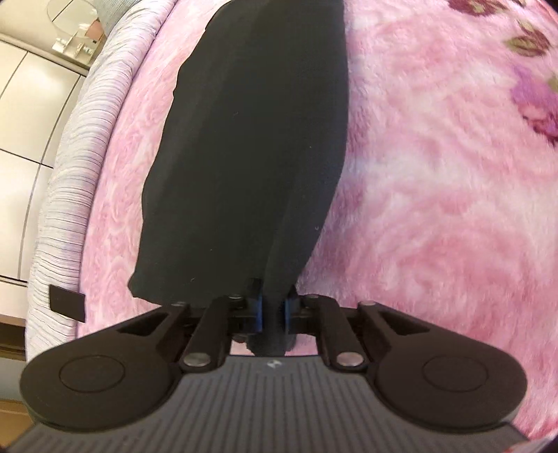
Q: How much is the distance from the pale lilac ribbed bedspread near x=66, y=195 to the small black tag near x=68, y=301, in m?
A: My estimate is 0.259 meters.
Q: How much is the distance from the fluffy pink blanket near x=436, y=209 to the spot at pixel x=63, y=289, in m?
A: My estimate is 0.694 meters.
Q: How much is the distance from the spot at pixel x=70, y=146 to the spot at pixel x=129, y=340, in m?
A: My estimate is 0.727 meters.
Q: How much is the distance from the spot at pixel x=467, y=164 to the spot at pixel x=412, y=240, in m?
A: My estimate is 0.049 meters.
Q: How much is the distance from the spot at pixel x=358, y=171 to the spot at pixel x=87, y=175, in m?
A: My estimate is 0.648 meters.
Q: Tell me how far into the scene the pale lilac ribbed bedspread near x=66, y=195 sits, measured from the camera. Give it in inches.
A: Somewhere near 19.0 inches.
